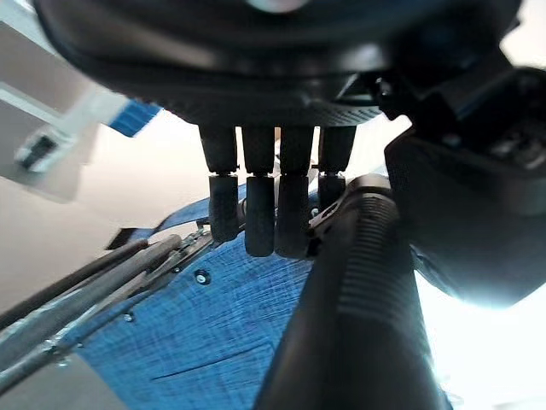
The spot at pixel (x=270, y=348) lies at roughly 0.20 m from the camera.
The picture puts the spot at pixel (x=289, y=117) at a depth of 0.08 m.
The depth of the spot at pixel (x=344, y=142) is 0.12 m.
The camera sees the spot at pixel (x=502, y=258) at a depth of 0.06 m.
The spot at pixel (x=217, y=104) is at a depth of 0.07 m.
